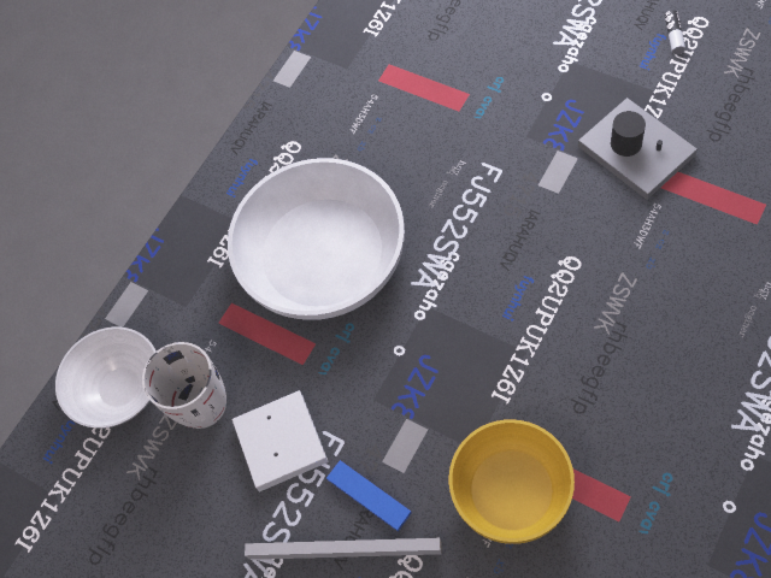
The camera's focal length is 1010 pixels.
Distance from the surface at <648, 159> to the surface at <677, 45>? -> 146 millimetres
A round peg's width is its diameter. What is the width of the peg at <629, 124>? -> 32 millimetres
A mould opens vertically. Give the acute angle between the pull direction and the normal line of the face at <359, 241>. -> 0°
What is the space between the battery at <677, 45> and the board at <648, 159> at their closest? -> 80 millimetres
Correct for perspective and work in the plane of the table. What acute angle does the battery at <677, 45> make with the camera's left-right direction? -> 88°
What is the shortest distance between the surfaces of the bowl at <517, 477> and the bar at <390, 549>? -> 27 millimetres
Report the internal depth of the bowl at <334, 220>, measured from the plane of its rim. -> 37 millimetres
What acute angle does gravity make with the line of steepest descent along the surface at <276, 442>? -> 90°
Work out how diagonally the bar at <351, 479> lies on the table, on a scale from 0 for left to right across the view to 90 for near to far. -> 37°
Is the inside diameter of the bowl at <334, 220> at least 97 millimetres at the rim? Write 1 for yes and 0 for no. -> 1
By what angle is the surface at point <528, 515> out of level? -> 0°
